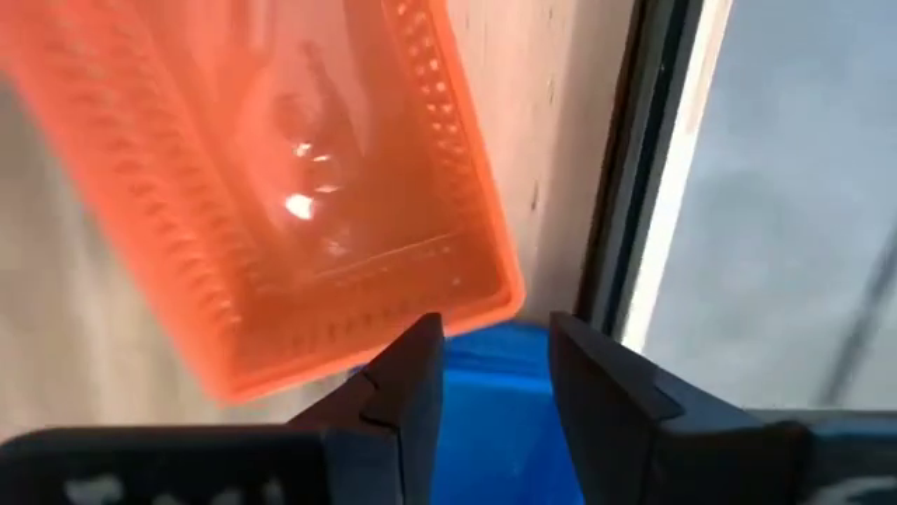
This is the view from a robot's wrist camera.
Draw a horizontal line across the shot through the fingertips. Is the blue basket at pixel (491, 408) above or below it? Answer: below
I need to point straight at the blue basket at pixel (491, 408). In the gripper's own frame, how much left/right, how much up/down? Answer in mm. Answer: right: 10 millimetres, then down: 118 millimetres
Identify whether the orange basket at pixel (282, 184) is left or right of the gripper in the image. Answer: left
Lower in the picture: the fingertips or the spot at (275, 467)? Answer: the spot at (275, 467)
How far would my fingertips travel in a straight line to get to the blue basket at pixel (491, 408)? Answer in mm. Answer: about 166 millimetres
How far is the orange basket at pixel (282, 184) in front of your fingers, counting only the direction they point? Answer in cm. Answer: about 10.2 centimetres
